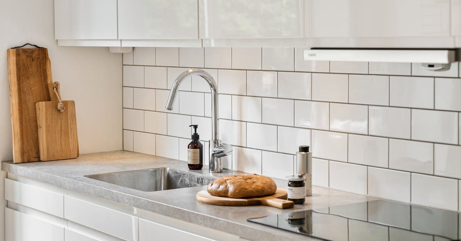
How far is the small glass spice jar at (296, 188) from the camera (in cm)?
197.6
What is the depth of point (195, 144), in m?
2.654
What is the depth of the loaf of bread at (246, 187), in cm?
202.1
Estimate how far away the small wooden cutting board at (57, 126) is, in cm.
290.2
